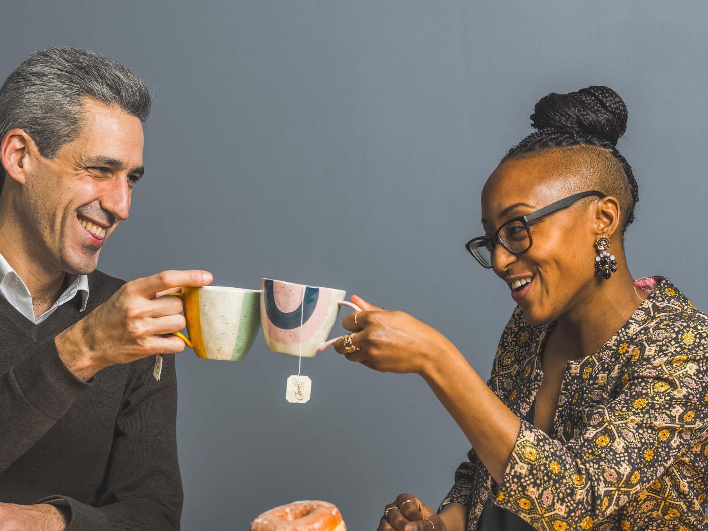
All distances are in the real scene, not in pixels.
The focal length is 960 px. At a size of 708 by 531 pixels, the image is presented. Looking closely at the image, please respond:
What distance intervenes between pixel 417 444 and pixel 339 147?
0.94 metres

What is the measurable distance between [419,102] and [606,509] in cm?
178

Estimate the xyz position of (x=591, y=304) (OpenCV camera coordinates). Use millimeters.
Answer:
(438, 72, 1814)

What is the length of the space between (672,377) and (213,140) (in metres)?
1.76

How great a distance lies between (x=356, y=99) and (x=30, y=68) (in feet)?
4.04

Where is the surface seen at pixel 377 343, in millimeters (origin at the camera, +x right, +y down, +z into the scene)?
(34, 114, 1420)

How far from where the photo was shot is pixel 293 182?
118 inches

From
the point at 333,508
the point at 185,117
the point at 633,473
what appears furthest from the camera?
the point at 185,117

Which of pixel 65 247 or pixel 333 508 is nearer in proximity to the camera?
pixel 333 508

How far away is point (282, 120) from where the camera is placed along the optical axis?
3.00 meters

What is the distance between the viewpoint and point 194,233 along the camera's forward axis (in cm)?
294

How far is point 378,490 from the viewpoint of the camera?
9.61ft

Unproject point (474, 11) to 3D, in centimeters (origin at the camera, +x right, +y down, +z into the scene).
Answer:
(38, -80, 306)

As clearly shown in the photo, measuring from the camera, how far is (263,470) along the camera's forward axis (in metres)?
2.91

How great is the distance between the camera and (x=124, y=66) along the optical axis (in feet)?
7.36

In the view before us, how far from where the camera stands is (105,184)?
1993mm

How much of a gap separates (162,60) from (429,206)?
950mm

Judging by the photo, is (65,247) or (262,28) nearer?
(65,247)

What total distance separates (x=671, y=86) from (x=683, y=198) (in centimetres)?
35

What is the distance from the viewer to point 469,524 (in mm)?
1899

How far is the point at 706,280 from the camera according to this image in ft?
9.86

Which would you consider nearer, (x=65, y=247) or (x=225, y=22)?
(x=65, y=247)

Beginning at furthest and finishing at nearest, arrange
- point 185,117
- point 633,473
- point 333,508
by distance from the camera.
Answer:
1. point 185,117
2. point 633,473
3. point 333,508
